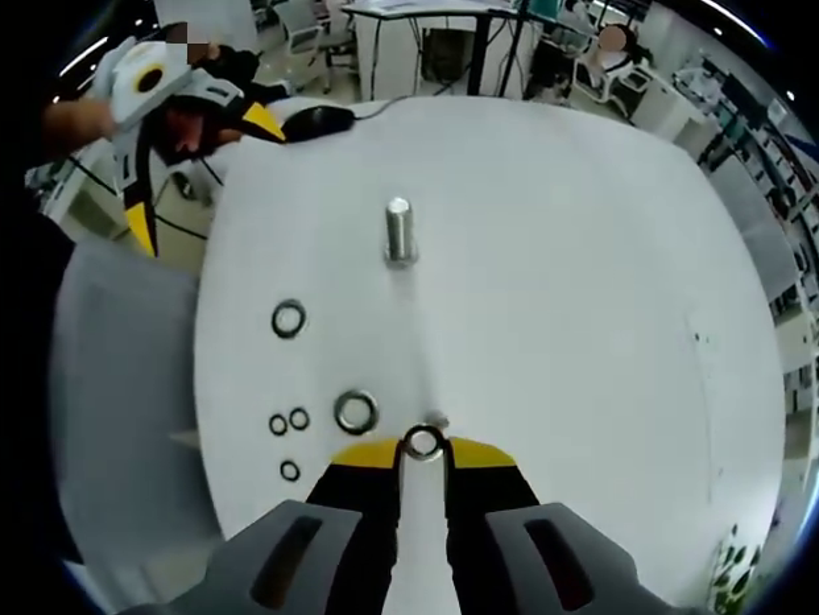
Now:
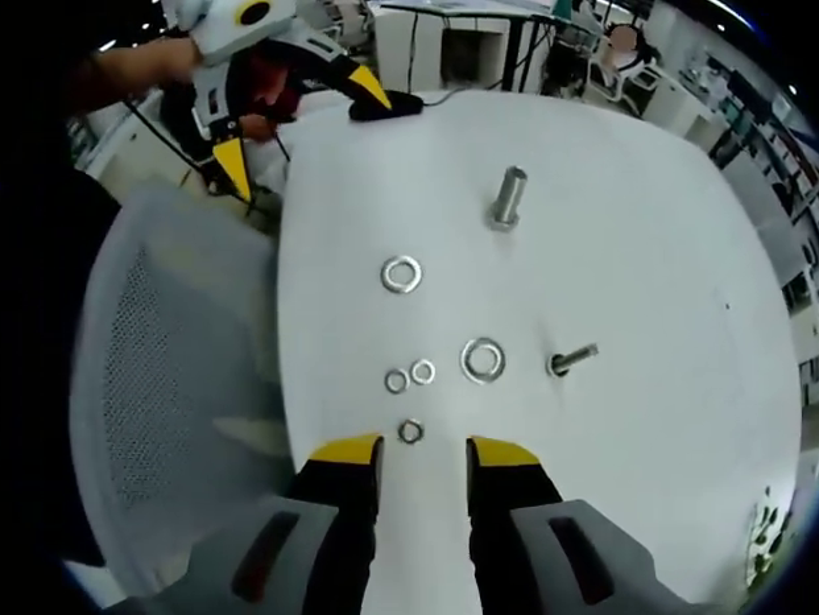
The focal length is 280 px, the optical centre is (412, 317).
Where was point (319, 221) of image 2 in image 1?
[232, 259]
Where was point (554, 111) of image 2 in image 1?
[511, 118]
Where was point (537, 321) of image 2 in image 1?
[423, 373]
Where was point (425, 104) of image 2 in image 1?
[357, 118]
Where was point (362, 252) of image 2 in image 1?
[261, 294]
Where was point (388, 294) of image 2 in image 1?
[278, 339]
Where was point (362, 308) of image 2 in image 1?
[255, 351]
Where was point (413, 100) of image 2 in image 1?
[345, 115]
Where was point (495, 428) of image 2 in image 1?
hidden
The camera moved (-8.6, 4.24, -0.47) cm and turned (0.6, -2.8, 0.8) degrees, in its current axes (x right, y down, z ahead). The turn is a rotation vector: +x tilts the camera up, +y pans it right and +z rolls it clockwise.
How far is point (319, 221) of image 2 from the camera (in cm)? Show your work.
Same point in image 1: (232, 259)
Lens distortion: too large to triangulate
Depth ≈ 26.8 cm
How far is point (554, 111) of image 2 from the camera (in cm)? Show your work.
Same point in image 1: (511, 118)
Lens distortion: too large to triangulate
Depth ≈ 35.1 cm
